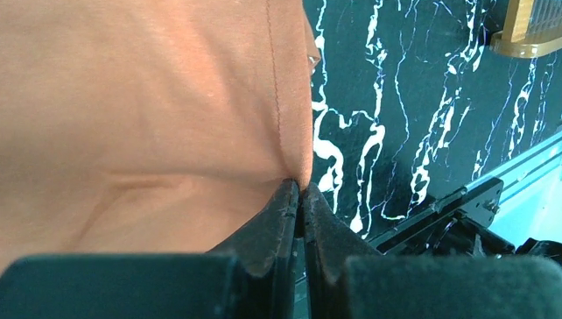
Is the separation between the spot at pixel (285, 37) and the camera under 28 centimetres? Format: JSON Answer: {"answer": true}
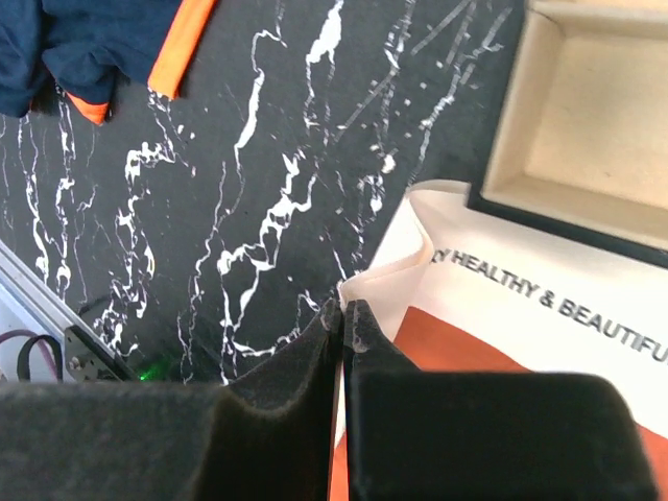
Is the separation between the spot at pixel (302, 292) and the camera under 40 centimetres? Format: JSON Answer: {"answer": true}
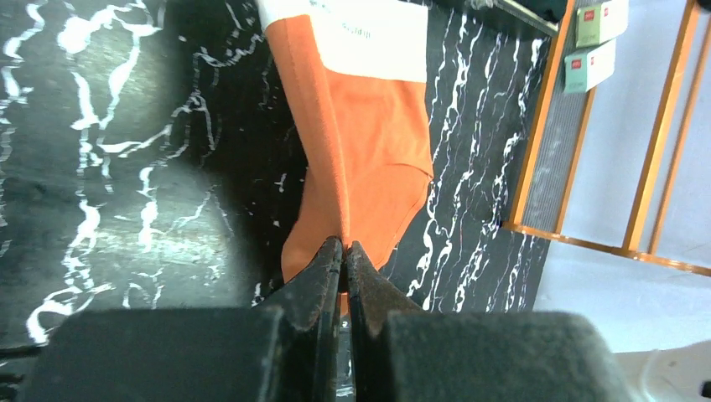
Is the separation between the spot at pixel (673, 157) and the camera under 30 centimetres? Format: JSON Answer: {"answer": false}
